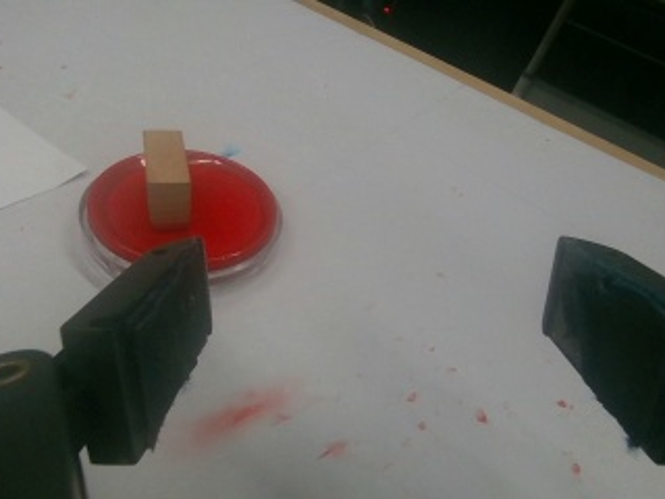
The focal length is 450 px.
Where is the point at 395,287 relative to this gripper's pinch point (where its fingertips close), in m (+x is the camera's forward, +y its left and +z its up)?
(0.092, -0.017, -0.011)

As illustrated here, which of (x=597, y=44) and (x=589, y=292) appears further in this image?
(x=597, y=44)

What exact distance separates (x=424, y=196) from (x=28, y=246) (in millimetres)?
196

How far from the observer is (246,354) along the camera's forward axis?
161mm

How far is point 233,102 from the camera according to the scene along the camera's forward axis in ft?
0.952

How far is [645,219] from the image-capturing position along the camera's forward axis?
1.036 ft

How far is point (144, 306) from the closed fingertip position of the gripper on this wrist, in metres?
0.058

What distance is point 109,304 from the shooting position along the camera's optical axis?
0.069 m

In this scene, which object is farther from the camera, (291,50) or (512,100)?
(512,100)

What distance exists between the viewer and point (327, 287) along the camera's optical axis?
19.4 centimetres

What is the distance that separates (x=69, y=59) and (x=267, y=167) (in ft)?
0.493

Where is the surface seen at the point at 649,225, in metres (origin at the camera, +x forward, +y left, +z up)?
(0.310, -0.222, 0.017)

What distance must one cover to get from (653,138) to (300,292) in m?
1.640

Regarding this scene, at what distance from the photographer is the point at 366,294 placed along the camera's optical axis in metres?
0.197

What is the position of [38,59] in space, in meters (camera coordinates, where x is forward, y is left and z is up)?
(0.272, 0.176, 0.114)

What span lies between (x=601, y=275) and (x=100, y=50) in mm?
326

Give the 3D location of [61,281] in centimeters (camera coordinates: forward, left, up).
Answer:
(16.5, 9.8, -1.2)

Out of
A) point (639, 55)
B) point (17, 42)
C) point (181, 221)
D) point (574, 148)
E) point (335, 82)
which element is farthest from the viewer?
point (639, 55)

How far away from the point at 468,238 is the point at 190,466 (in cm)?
17.7

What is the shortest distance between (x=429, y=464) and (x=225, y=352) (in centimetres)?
7.9

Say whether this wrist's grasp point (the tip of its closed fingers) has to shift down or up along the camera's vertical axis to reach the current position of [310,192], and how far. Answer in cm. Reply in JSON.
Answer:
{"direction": "up", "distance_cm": 3.7}

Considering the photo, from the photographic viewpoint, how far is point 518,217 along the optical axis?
27.6cm

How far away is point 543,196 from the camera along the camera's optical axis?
30.3 cm

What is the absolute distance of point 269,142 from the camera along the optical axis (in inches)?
10.49

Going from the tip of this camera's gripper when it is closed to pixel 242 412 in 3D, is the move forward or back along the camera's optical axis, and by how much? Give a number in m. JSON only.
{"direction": "forward", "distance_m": 0.033}

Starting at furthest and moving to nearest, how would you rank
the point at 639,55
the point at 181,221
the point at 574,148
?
the point at 639,55 > the point at 574,148 > the point at 181,221

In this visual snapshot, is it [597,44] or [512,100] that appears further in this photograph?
[597,44]
